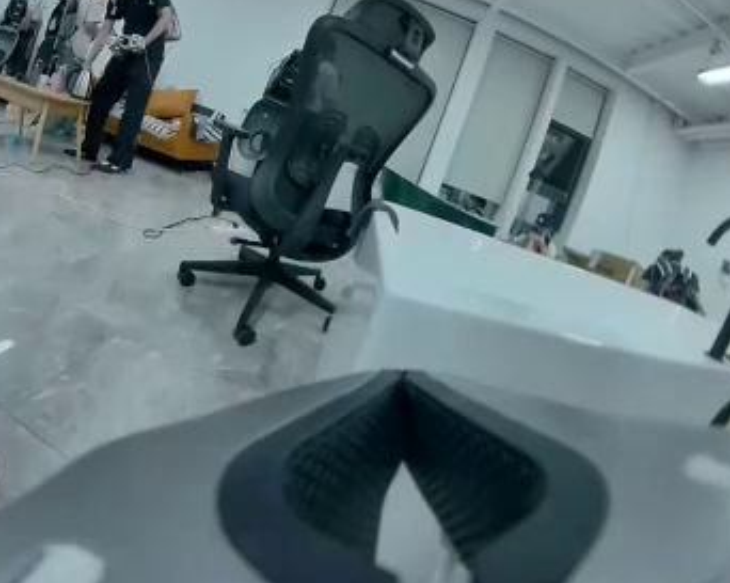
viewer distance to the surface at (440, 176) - 303.3 centimeters
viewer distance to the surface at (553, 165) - 305.5 centimeters
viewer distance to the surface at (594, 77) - 251.0 centimeters
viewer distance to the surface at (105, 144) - 232.9 centimeters
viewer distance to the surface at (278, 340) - 107.6 centimeters
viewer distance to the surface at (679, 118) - 251.1 centimeters
